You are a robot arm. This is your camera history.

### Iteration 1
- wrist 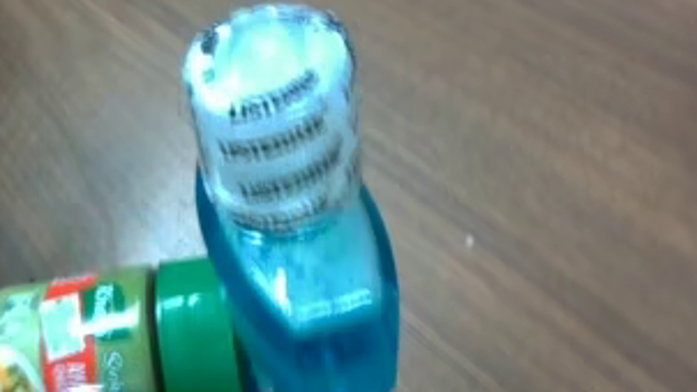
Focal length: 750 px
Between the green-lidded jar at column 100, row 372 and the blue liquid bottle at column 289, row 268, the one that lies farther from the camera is the green-lidded jar.
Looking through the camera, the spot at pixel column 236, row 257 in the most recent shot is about 156 millimetres away.
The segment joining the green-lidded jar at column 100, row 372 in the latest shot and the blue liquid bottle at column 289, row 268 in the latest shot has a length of 95 millimetres.

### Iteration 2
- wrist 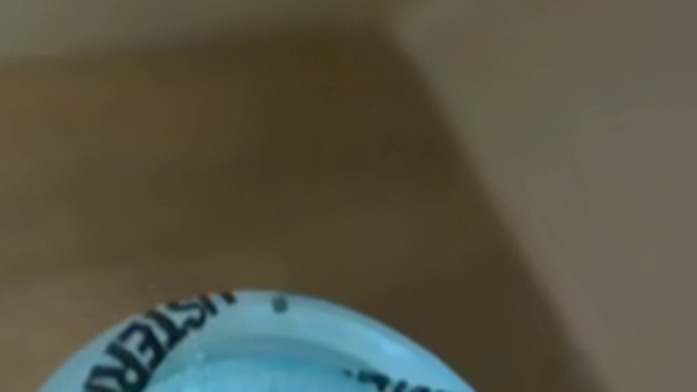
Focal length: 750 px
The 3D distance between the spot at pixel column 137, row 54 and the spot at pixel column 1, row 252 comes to 168 millimetres.

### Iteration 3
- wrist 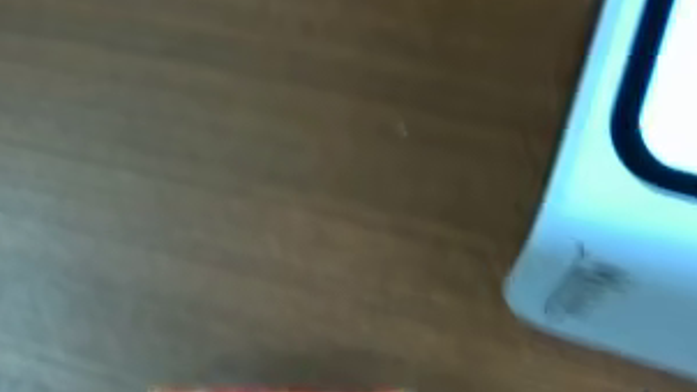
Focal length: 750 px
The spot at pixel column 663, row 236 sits 184 millimetres from the camera.

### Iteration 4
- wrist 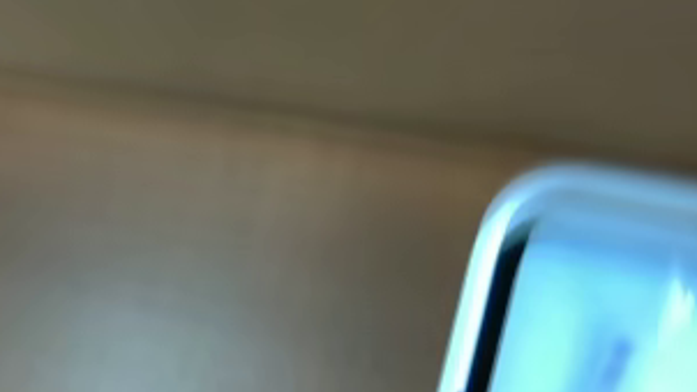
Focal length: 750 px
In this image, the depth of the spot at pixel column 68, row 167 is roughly 384 millimetres.
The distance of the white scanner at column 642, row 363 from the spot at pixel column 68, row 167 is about 288 millimetres.
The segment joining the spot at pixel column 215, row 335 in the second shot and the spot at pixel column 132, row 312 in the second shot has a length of 351 millimetres.
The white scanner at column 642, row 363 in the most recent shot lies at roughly 215 millimetres from the camera.

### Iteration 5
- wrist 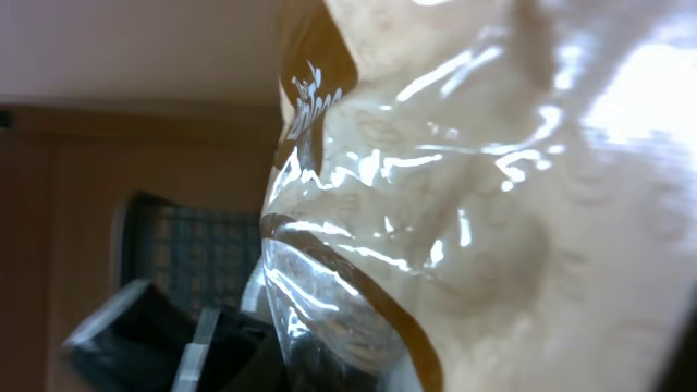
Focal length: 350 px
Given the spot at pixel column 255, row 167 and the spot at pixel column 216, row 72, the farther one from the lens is the spot at pixel column 255, row 167.
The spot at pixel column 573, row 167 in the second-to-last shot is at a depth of 328 millimetres.
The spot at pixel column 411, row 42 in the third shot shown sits 276 millimetres from the camera.
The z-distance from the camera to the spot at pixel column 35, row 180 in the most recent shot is 847 millimetres.
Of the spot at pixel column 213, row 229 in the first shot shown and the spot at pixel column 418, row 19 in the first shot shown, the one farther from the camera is the spot at pixel column 418, row 19 in the first shot shown.
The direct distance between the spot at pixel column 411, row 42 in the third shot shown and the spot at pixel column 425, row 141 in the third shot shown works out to 40 millimetres.
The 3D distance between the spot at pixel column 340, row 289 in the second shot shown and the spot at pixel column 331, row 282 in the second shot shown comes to 8 millimetres.
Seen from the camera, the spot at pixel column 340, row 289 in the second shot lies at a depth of 501 millimetres.
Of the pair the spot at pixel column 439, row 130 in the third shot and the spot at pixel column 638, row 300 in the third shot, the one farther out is the spot at pixel column 439, row 130 in the third shot.
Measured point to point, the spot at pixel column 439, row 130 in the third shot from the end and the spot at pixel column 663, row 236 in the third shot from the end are 93 millimetres apart.
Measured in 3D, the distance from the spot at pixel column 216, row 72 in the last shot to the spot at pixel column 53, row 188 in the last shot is 501 millimetres.
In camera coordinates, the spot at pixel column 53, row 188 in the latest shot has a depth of 855 millimetres.
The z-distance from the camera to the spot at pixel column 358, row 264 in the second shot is 521 millimetres.
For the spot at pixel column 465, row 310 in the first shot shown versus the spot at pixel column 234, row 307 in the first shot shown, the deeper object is the spot at pixel column 465, row 310 in the first shot shown.
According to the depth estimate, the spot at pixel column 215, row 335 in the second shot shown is 78 millimetres from the camera.
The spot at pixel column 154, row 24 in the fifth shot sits 620 millimetres from the camera.
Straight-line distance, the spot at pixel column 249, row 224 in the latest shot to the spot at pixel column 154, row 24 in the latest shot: 415 millimetres.
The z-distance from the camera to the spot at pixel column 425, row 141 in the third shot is 261 millimetres.
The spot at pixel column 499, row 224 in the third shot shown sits 250 millimetres from the camera.
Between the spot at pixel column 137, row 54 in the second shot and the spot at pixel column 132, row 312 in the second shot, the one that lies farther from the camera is the spot at pixel column 137, row 54 in the second shot.
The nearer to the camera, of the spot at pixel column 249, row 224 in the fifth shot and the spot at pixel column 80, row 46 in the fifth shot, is the spot at pixel column 249, row 224 in the fifth shot.
